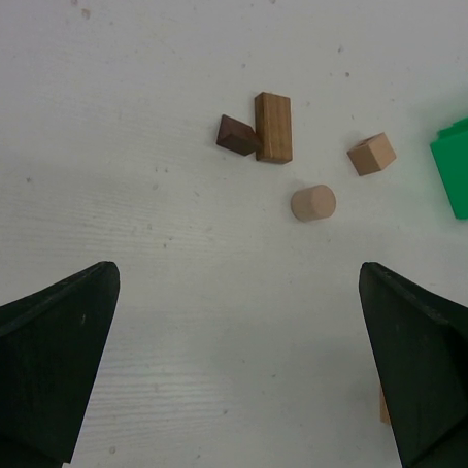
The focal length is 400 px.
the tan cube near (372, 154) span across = 40 mm
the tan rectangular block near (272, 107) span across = 32 mm
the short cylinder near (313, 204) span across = 28 mm
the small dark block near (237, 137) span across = 25 mm
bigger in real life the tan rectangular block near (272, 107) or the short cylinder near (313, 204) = the tan rectangular block
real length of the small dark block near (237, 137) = 36 mm
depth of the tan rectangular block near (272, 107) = 352 mm
